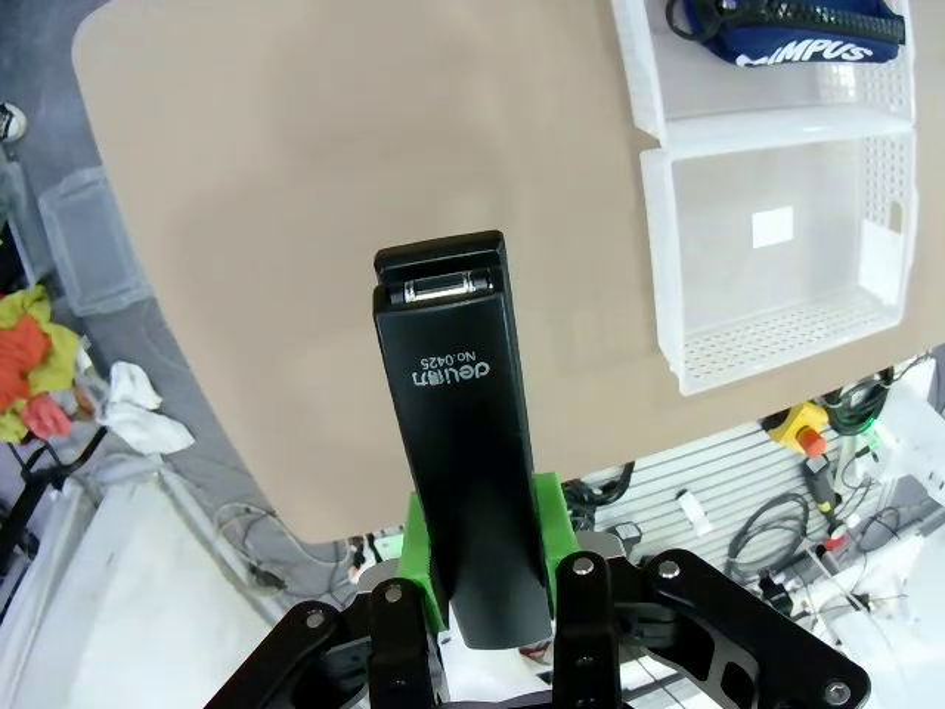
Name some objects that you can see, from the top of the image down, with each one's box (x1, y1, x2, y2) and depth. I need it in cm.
- dark blue pouch: [666, 0, 907, 66], 30.1 cm
- white plastic basket: [613, 0, 915, 146], 38.8 cm
- clear plastic box: [611, 0, 918, 394], 44.4 cm
- white plastic basket: [641, 130, 917, 394], 47.2 cm
- clear plastic box: [38, 167, 151, 316], 121.6 cm
- yellow cloth: [0, 285, 78, 443], 111.7 cm
- orange cloth: [0, 313, 50, 412], 106.4 cm
- white cloth: [96, 362, 195, 455], 135.1 cm
- black cable: [822, 368, 898, 436], 74.7 cm
- orange cloth: [21, 394, 71, 440], 116.8 cm
- black cable: [563, 462, 635, 530], 76.3 cm
- black cable: [725, 493, 809, 583], 89.4 cm

